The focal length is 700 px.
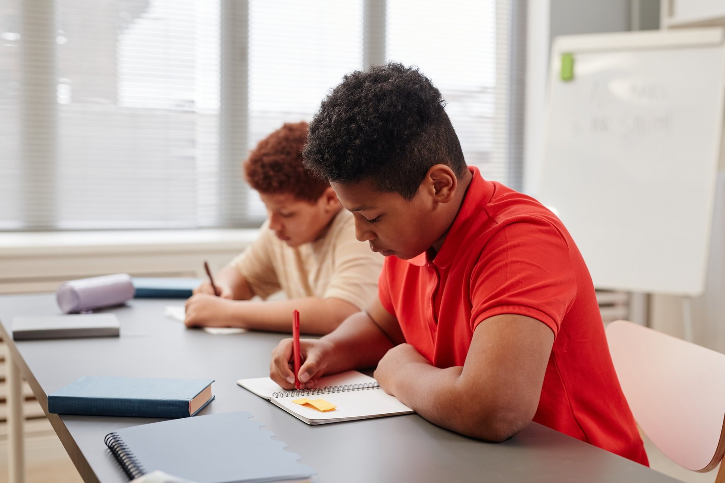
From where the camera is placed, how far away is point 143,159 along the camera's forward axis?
2945mm

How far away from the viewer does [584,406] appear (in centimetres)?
101

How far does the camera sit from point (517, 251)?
945 mm

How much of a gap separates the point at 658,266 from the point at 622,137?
1.77ft

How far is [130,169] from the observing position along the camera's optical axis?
2930 millimetres

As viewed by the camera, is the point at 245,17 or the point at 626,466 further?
the point at 245,17

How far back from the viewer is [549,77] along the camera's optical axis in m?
3.36

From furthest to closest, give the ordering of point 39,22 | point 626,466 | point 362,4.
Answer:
point 362,4 → point 39,22 → point 626,466

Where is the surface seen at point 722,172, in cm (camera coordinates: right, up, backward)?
(153, 29, -298)

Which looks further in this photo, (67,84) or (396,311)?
(67,84)

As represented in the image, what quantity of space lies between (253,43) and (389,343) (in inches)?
84.0

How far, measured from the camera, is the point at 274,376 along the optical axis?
1.12 metres

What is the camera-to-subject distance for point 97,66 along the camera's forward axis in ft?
9.30

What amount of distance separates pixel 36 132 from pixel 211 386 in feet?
6.80

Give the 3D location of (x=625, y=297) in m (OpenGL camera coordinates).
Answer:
(1.24, -0.26, -3.31)

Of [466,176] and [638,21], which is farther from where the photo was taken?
[638,21]

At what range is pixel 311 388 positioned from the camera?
110cm

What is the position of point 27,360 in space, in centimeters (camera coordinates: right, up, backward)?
(-62, -22, -129)

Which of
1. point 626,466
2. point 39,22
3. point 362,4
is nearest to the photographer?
point 626,466

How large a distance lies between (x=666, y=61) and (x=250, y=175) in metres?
1.93

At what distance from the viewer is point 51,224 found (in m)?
2.84

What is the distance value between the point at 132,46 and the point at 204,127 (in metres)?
0.43

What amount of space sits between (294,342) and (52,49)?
7.16ft
